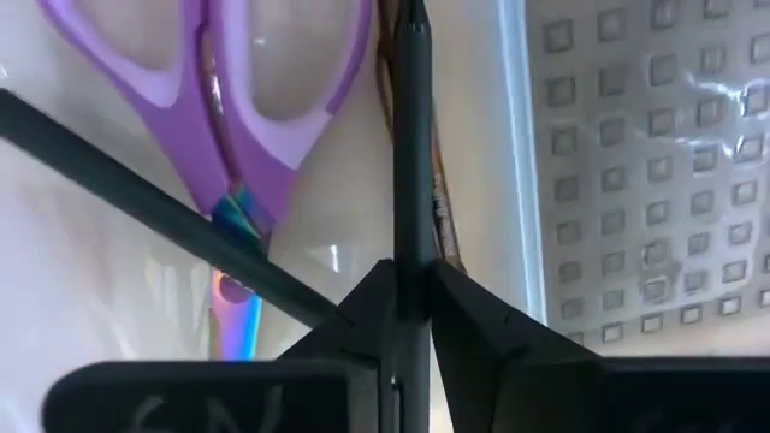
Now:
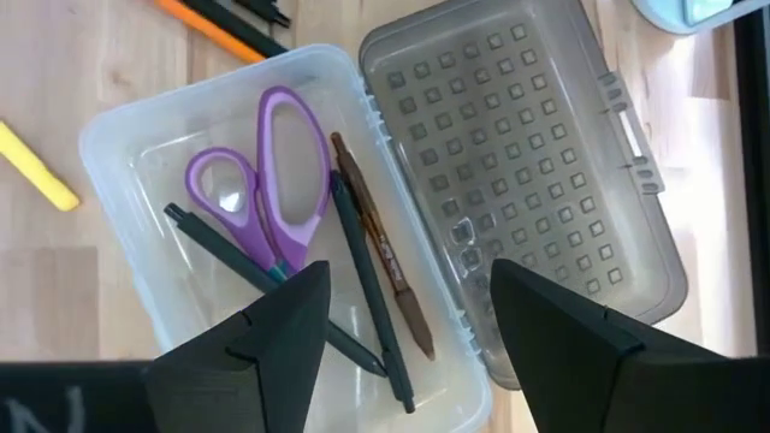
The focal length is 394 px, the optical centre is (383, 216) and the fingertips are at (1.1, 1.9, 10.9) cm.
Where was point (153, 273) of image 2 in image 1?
out of view
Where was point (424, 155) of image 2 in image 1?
[549, 32]
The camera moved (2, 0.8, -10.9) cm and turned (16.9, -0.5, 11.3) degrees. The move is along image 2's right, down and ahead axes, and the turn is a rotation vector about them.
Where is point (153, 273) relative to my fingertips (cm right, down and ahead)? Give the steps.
In image 1: out of view, so can't triangulate
Depth ~ 19.1 cm
Right of the camera ~ -11.3 cm
Down from the camera ~ 2.8 cm
From the fingertips = (right, down, depth) - fingertips = (-11.3, 2.8, 19.1) - (1.1, 1.9, 10.9) = (-12.4, 0.9, 8.2) cm
Between the fingers? no
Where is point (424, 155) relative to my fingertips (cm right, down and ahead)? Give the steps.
In image 1: (549, 32)
Lens distortion: small
Without the rotation = (549, 32) rotated by (-16.9, 0.5, -11.3) degrees = (512, 133)
Disparity in x = 512 - 424 = 88 px
Pixels from centre = 512 - 383 = 129 px
Depth = (focal length * move right - pixels from centre * move ahead) / disparity = (394 * 2 - 129 * (-10.9)) / 88 = (788 - (-1406.1)) / 88 = 2194.1 / 88 = 24.9 cm
Right of the camera = (x - centre x) * depth / focal length = (424 - 383) * 24.9 / 394 = 2.6 cm
Down from the camera = (y - centre y) * depth / focal length = (155 - 216) * 24.9 / 394 = -3.9 cm
From the fingertips = (right, down, depth) - fingertips = (2.6, -3.9, 24.9) - (1.1, 1.9, 10.9) = (1.5, -5.8, 14.0) cm
Between the fingers? no
